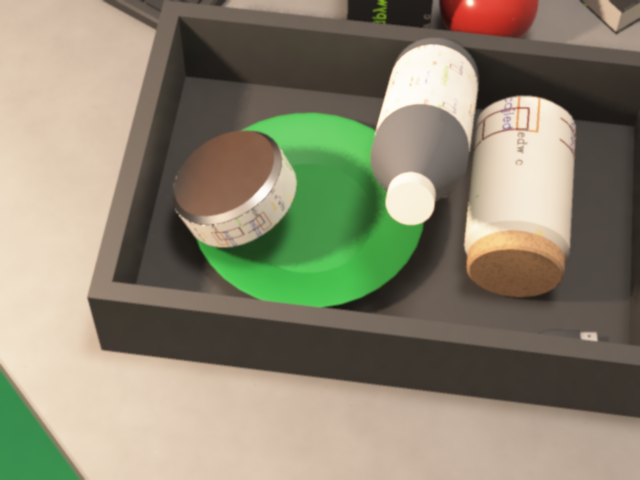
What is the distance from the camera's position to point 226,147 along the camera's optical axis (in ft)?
3.283

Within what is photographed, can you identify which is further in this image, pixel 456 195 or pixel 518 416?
pixel 456 195

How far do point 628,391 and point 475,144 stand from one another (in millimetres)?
215

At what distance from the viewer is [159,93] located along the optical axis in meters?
1.015

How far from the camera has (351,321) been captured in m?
0.915

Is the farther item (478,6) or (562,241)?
(478,6)

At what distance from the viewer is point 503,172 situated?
0.982 m

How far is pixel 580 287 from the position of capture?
3.323ft

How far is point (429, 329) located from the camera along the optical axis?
0.912 meters

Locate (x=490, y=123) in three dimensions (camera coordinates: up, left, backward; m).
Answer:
(0.084, -0.123, -1.015)

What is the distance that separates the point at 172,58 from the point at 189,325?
22.3cm

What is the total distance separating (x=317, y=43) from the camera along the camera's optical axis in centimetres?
105.7

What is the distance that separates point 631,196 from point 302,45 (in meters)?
0.272

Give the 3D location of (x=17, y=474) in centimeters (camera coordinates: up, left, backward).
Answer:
(-28.8, 37.2, -173.2)

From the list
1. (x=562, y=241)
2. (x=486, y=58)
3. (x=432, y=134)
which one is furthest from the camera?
(x=486, y=58)

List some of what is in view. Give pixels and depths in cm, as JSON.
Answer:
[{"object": "bottle", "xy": [425, 127], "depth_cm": 90.9}, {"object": "jar", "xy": [520, 197], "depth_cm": 96.6}]

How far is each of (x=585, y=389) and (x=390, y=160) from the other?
20.3 cm

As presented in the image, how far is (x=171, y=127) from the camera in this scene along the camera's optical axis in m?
1.078
